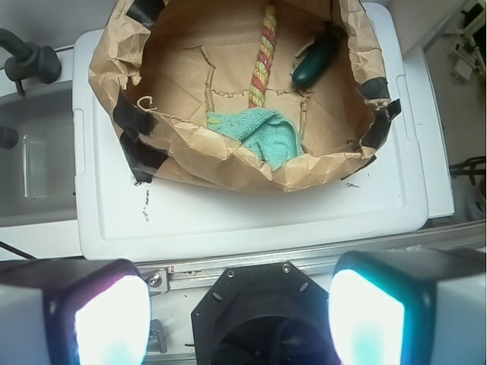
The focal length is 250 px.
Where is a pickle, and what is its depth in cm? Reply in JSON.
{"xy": [315, 63], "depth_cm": 27.6}
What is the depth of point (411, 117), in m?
0.291
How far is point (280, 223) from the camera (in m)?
0.282
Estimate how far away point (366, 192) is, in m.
0.284
